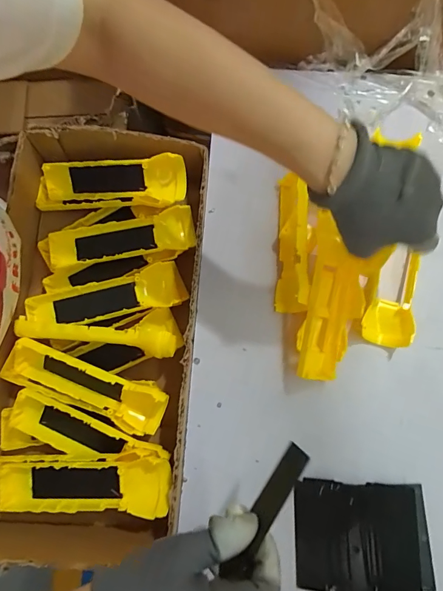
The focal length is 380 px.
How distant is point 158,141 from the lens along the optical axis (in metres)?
0.430

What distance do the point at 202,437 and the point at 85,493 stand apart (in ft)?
0.404

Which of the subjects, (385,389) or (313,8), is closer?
(385,389)

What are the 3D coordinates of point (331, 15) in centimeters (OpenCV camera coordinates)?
(13.4, -34.0, 45.9)

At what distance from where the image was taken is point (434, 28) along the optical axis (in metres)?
0.448

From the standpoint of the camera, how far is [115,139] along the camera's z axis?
0.431 meters

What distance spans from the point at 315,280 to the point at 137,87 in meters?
0.247

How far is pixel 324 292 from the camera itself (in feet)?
1.314

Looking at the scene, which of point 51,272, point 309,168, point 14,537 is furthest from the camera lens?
point 51,272

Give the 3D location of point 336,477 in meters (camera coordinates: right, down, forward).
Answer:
(0.113, 0.179, 0.371)

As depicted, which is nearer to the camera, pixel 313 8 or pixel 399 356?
pixel 399 356

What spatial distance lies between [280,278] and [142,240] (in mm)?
167

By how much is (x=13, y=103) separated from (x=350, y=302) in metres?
0.913

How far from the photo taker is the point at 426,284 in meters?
0.429

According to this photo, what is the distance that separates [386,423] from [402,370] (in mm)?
59

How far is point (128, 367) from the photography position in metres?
0.424

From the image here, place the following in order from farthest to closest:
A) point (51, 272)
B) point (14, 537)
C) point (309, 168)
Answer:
1. point (51, 272)
2. point (14, 537)
3. point (309, 168)

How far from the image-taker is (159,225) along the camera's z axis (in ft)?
1.459

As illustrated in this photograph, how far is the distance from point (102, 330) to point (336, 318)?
9.52 inches

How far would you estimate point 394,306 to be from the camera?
41.2 cm

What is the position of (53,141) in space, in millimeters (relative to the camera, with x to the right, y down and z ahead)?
(-191, -175, 430)

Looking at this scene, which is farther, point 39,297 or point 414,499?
point 39,297

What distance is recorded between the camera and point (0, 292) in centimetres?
29.6
